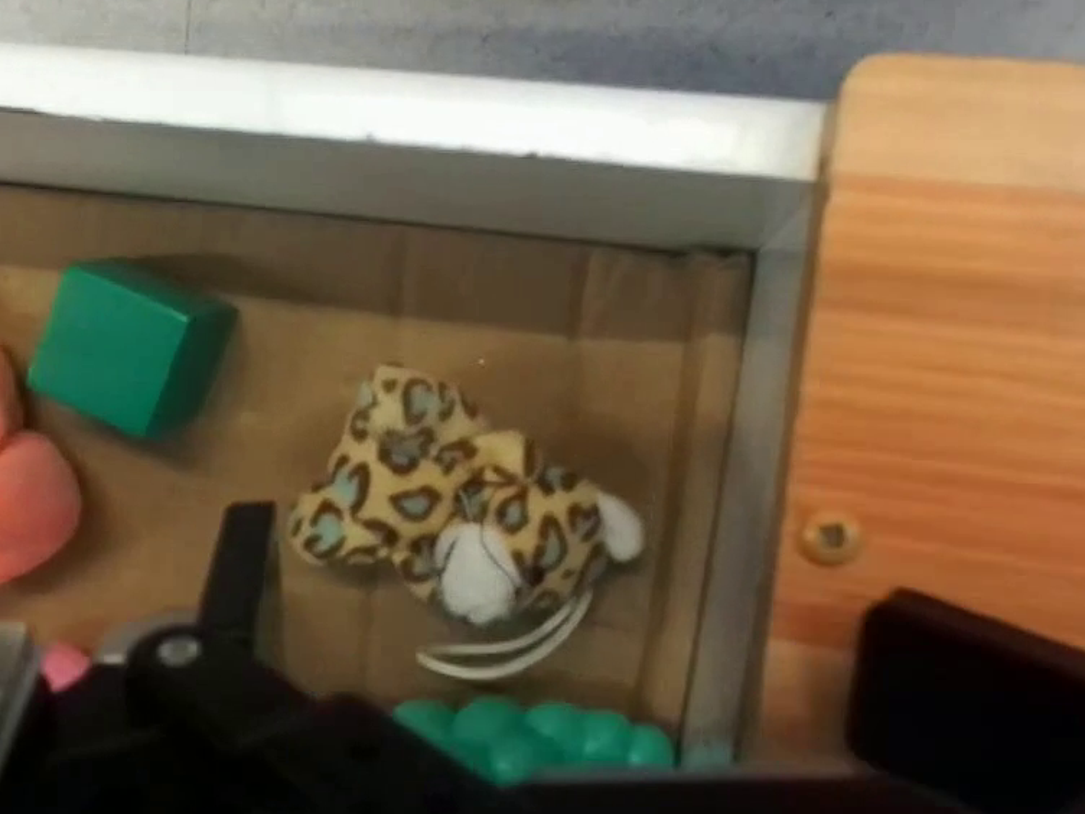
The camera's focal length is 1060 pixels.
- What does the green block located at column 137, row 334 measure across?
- around 4 centimeters
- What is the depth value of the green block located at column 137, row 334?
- around 23 centimeters
